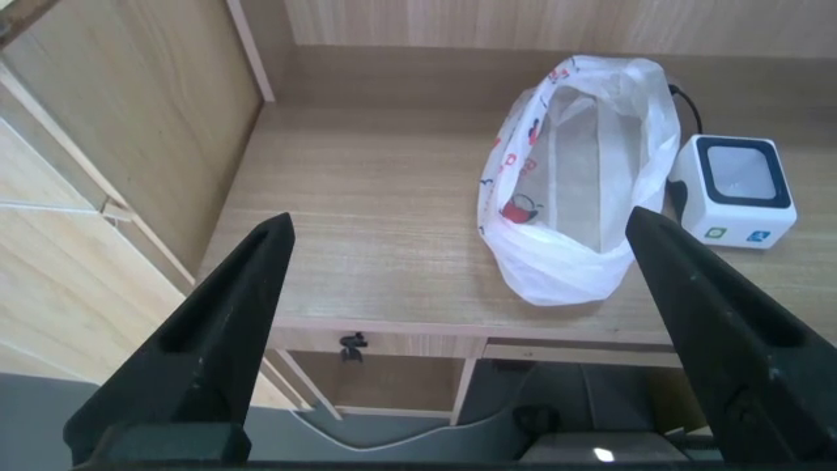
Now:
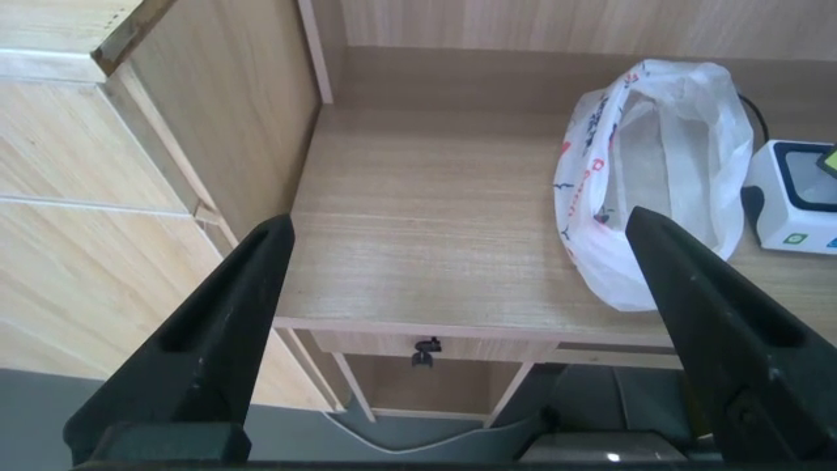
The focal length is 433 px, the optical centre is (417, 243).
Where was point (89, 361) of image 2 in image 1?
[47, 361]
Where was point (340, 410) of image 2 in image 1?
[307, 408]
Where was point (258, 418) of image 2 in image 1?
hidden
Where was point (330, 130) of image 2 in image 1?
[269, 128]
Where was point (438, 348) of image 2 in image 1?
[363, 343]
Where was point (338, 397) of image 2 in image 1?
[301, 395]
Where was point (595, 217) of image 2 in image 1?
[503, 212]
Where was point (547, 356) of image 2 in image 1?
[482, 352]
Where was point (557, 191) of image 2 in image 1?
[482, 187]
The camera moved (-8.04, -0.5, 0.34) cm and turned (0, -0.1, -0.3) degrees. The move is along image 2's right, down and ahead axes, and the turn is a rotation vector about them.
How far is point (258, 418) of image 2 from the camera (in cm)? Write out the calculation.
In image 1: hidden, so can't triangulate
Estimated depth ≈ 104.8 cm
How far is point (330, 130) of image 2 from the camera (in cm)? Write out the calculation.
In image 1: (269, 128)
Lens distortion: small
Without the rotation = (269, 128) rotated by (0, 0.1, 0.3) degrees = (270, 127)
Disparity in x = 270 - 330 = -60 px
Pixels from centre = 270 - 417 = -147 px
Depth = (focal length × move right - pixels from centre × move ahead) / disparity = (433 × (-8.04) - (-147) × 0.34) / (-60) = (-3481.32 - (-49.98)) / (-60) = -3431.34 / (-60) = 57.2 cm
